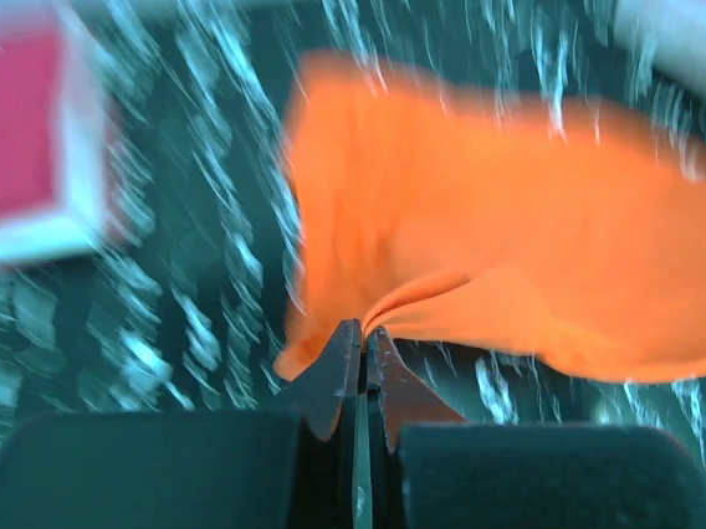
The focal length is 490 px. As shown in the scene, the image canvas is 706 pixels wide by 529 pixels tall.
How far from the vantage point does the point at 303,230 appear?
0.50 meters

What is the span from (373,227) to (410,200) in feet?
0.15

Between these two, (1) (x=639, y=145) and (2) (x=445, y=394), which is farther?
(1) (x=639, y=145)

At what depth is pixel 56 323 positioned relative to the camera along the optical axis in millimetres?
461

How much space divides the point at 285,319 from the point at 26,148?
274 millimetres

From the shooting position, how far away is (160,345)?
0.46 m

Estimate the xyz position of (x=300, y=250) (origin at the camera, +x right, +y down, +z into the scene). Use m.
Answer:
(-0.053, -0.014, 0.493)

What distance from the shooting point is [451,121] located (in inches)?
20.63

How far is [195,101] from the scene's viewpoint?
55.2cm

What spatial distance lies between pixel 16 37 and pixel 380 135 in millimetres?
381

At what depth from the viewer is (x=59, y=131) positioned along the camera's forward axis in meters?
0.45

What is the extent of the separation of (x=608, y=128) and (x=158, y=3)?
21.36 inches

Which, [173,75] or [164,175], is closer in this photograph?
[164,175]

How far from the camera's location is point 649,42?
0.57 meters

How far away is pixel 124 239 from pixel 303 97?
248 millimetres

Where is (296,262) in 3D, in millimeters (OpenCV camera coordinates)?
(-56, -2, 489)

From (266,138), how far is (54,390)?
0.32 m

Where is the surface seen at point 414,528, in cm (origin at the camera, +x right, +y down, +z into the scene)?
(0.5, 2.1, 3.8)

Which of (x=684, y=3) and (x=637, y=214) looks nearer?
(x=637, y=214)

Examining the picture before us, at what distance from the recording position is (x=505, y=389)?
45.1 cm

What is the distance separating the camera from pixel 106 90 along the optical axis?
0.53m
